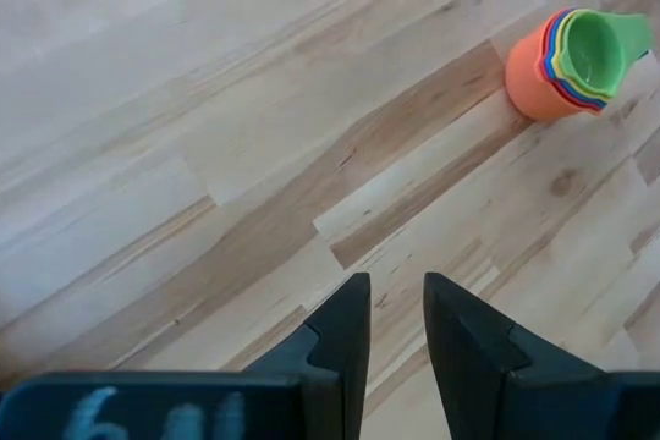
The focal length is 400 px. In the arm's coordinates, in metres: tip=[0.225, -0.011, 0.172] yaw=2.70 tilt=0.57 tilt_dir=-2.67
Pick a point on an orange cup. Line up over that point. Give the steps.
Orange cup: pixel (535, 97)
Where the gripper would land: (286, 273)
Offset right in the image: about 0.198 m
Offset up in the image: about 0.145 m
Image right, in the arm's axes = (cos(yaw), sin(yaw)) = (cos(2.70), sin(2.70)) = (-0.904, 0.427)
Image up, in the arm's axes = (-sin(yaw), cos(yaw)) = (-0.427, -0.904)
Move = offset right * image right + offset up * image up = 0.198 * (-0.904, 0.427) + 0.145 * (-0.427, -0.904) = (-0.241, -0.047) m
Target = tip + move = (0.225, -0.011) + (-0.241, -0.047) = (-0.016, -0.058) m
Distance to move = sqrt((-0.241)^2 + (-0.047)^2) = 0.246 m
Lined up to begin with (within 0.02 m)? 0.246 >= 0.02, so no
